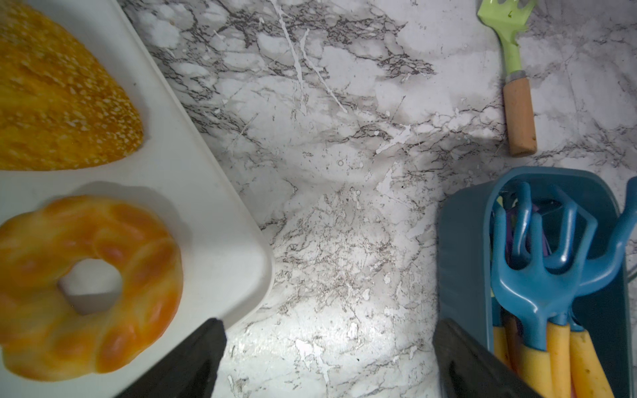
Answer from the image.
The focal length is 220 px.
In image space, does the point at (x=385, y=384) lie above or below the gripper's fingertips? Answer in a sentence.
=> The point at (x=385, y=384) appears below the gripper's fingertips in the image.
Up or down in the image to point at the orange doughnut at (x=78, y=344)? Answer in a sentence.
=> To face the orange doughnut at (x=78, y=344) head-on, the arm should shift in its camera frame down.
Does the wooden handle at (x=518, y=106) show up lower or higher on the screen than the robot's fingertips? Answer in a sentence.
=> In the photo, the wooden handle at (x=518, y=106) appears higher than the robot's fingertips.
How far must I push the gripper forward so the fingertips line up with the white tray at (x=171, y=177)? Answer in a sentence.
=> The fingertips would come level with the white tray after a forward move of 9.4 centimeters.
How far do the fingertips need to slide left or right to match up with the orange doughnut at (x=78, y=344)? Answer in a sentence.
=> Lining my fingers up with the orange doughnut at (x=78, y=344) takes a sideways move of 14.3 centimeters left.
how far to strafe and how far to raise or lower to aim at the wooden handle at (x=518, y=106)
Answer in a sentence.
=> The planar move that aligns the end effector with the wooden handle at (x=518, y=106) is 20.6 centimeters right and 6.7 centimeters up.
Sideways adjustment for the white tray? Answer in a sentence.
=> To line the gripper up with the white tray, it needs to move 11.5 centimeters left.
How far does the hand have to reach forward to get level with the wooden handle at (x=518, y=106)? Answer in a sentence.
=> Along where the gripper points, the separation between its tips and the wooden handle at (x=518, y=106) is 19.3 centimeters.
